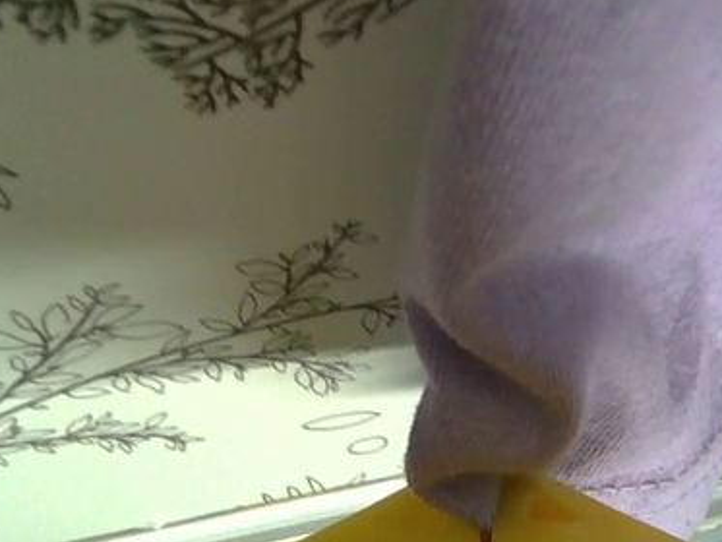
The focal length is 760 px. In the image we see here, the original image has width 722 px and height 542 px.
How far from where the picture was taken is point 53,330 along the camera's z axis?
3.43 inches

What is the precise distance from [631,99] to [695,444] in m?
0.07

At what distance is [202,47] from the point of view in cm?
6.3

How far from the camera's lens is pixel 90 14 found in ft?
0.19

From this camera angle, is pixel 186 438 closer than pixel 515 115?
No

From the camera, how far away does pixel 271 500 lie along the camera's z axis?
0.442 feet

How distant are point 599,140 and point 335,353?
0.05 m

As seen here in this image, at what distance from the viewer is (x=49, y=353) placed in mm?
90

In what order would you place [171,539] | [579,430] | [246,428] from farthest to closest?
[171,539] → [246,428] → [579,430]

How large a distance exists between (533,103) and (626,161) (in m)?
0.01

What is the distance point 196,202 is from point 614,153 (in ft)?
0.14

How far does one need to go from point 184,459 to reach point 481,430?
0.05 metres

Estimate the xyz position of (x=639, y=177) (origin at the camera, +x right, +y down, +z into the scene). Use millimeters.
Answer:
(29, -10, 74)

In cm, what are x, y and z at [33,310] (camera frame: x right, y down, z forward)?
(-3.4, 0.4, 8.4)

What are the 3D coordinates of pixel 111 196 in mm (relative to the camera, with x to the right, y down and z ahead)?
(-23, -7, 74)

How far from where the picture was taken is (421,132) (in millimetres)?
75

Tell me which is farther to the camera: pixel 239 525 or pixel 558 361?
pixel 239 525

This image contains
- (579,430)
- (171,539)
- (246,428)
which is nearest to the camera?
(579,430)

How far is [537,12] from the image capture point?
2.33 inches

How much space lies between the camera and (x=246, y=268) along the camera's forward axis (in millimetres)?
86

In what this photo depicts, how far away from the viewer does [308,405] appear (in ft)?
0.37

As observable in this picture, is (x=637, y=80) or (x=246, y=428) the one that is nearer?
(x=637, y=80)
